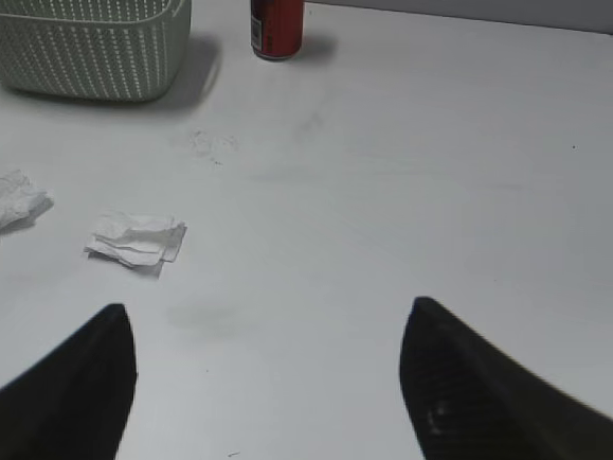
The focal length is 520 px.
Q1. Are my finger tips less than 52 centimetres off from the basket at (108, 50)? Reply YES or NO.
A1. YES

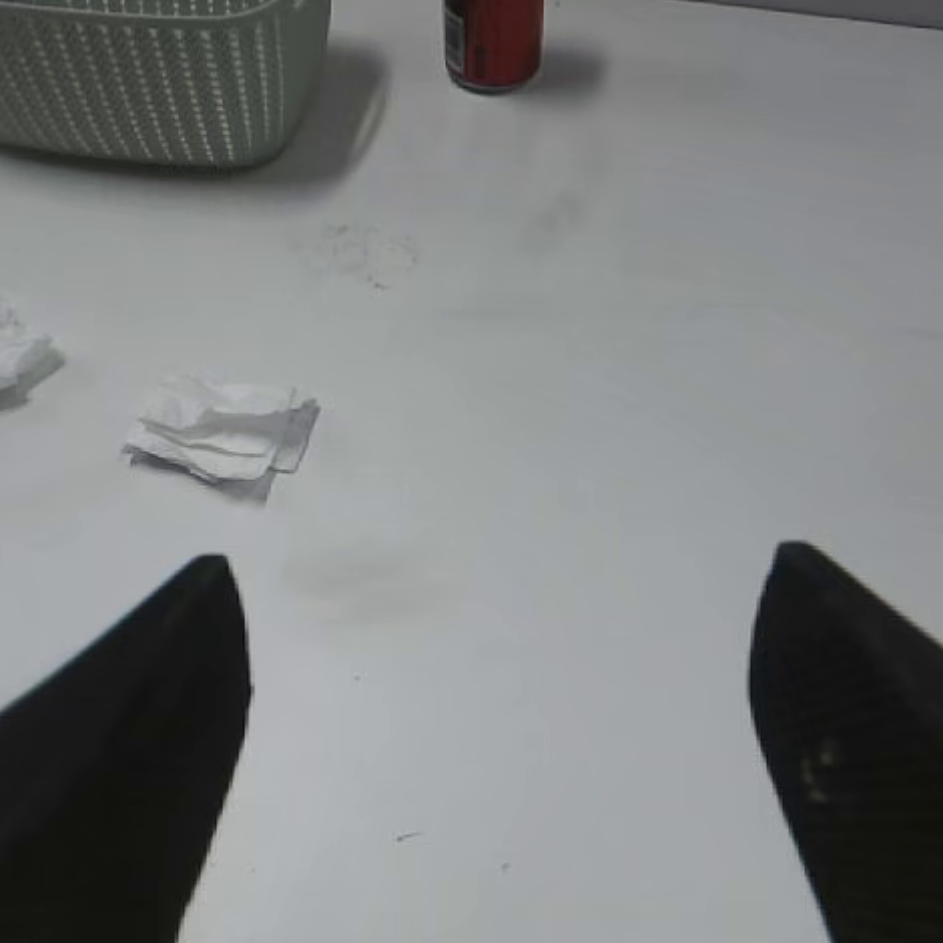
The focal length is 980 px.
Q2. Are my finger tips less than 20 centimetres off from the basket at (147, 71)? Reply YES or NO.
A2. NO

